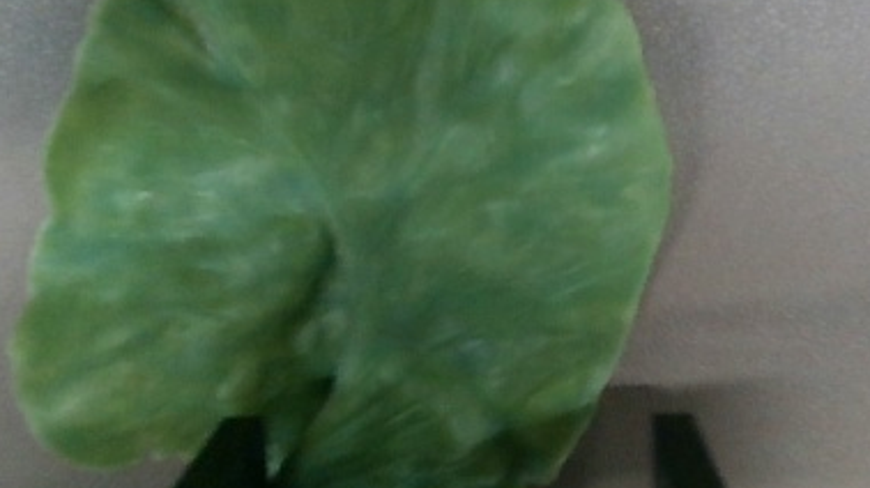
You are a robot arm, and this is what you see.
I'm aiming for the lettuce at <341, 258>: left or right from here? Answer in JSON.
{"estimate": "left"}
